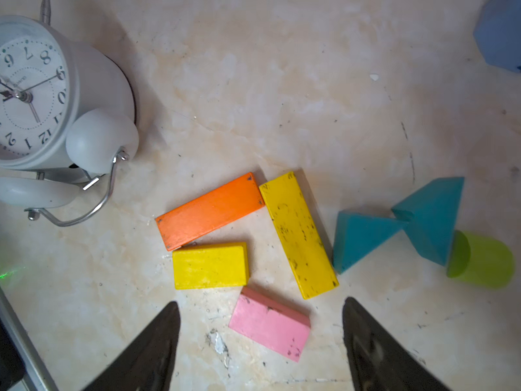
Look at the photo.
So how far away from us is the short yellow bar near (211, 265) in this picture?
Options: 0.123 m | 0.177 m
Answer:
0.177 m
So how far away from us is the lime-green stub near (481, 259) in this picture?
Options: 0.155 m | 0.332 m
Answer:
0.155 m
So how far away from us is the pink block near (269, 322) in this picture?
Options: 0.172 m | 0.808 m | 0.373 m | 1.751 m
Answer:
0.172 m
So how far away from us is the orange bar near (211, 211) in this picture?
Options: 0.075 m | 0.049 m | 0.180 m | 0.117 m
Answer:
0.180 m
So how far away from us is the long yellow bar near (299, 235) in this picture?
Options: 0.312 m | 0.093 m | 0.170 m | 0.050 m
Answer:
0.170 m
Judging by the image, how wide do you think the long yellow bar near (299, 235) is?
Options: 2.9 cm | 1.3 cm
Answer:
2.9 cm
